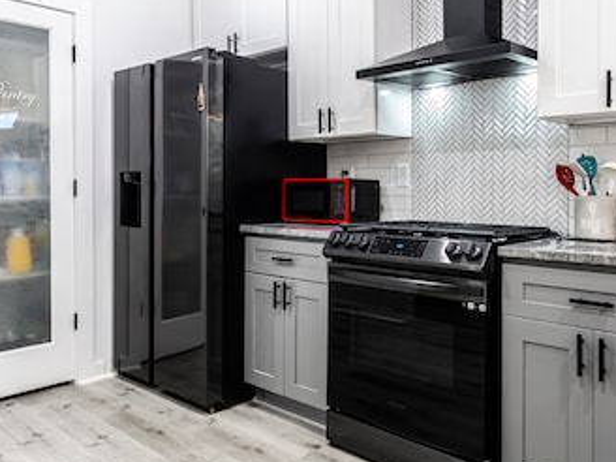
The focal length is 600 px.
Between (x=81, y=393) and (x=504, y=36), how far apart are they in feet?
9.70

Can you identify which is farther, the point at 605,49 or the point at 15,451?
the point at 15,451

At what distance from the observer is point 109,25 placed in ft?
12.1

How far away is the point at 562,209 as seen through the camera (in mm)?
2589

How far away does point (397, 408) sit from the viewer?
7.88 ft

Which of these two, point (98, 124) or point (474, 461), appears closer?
point (474, 461)

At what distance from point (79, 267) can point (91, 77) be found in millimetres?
1121

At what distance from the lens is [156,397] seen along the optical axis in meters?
3.42

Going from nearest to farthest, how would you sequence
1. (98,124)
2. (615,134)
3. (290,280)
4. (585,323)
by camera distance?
(585,323) → (615,134) → (290,280) → (98,124)

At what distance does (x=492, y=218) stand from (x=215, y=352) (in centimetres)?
156

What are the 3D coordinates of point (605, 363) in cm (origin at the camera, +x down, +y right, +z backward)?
(42, 95, -185)

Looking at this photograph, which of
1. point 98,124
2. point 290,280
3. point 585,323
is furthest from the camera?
point 98,124

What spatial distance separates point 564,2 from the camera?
7.22 feet

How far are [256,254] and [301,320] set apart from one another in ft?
1.48

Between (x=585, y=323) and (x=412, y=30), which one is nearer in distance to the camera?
(x=585, y=323)

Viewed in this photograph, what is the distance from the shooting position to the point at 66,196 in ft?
11.7

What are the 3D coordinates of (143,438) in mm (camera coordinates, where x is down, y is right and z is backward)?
(940, -738, -2862)

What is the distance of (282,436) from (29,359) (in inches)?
61.9

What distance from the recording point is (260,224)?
10.6 ft

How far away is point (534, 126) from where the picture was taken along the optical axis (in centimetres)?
268

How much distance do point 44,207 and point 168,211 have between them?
0.75 metres

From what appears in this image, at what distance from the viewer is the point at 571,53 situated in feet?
7.22

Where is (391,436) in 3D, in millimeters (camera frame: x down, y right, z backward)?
(819, 342, -2423)
